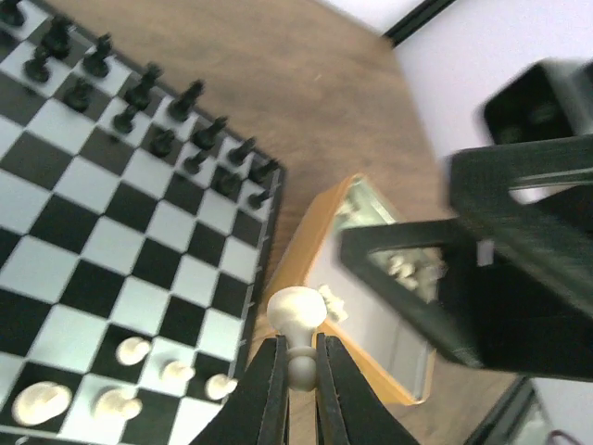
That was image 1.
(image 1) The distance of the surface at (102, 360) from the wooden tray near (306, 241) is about 192 millimeters.
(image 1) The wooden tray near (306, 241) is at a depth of 347 millimeters.
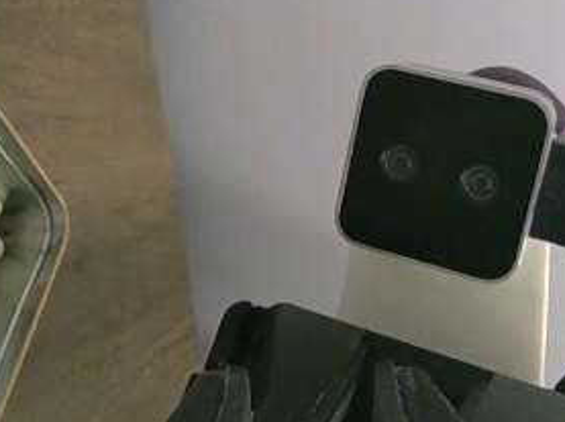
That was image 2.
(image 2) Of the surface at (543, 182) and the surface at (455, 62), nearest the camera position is the surface at (543, 182).
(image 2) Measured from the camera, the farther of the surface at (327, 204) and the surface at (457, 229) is the surface at (327, 204).
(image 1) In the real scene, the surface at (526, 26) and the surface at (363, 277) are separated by 735 millimeters, point to point.
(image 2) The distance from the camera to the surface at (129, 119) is 617 millimeters.
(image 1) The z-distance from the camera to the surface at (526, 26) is 644 millimeters.
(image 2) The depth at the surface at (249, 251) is 729 millimeters.
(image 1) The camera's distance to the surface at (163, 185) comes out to 284 millimeters.
